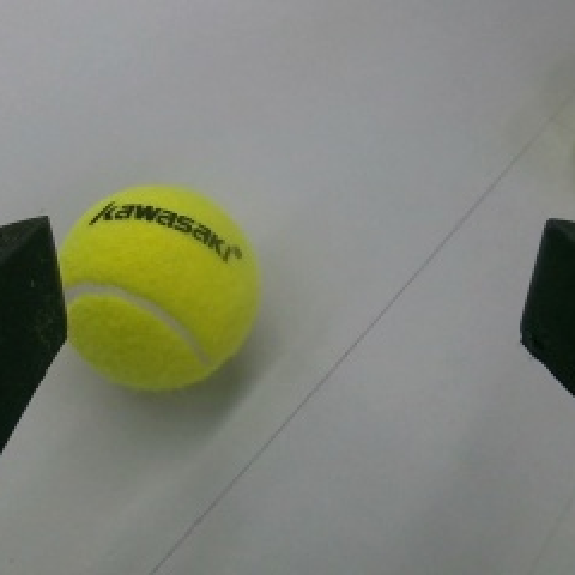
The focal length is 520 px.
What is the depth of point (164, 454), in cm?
17.7
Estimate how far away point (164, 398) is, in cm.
18.6
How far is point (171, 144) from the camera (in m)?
0.239
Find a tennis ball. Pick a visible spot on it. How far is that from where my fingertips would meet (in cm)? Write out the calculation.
Where the fingertips would meet: at (284, 265), depth ≈ 10.8 cm
Tennis ball: at (161, 276), depth ≈ 14.2 cm
Forward = object depth - fingertip depth = 14.2 - 10.8 = 3.4 cm
Right of the fingertips ≈ -3.2 cm
Down from the fingertips ≈ 0.2 cm
Total distance = sqrt(forward^2 + right^2 + down^2) = sqrt(3.4^2 + (-3.2)^2 + 0.2^2) = 4.7 cm
